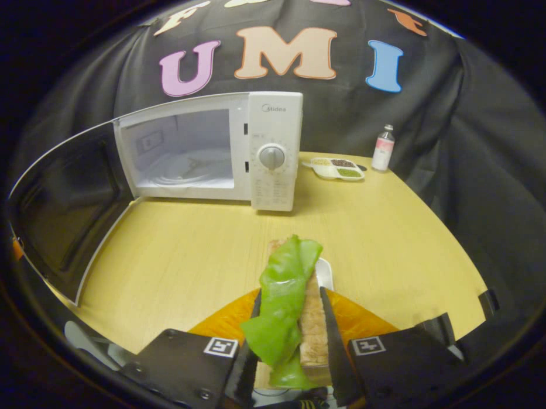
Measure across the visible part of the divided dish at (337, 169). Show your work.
Physical size ~ 19.9 cm
Edges: (304, 165), (364, 172)
Size in pixels = sqrt((364 - 304)**2 + (172 - 165)**2) = 60 px
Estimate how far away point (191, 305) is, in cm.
20.1
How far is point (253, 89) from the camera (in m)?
0.534
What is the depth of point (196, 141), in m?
0.450
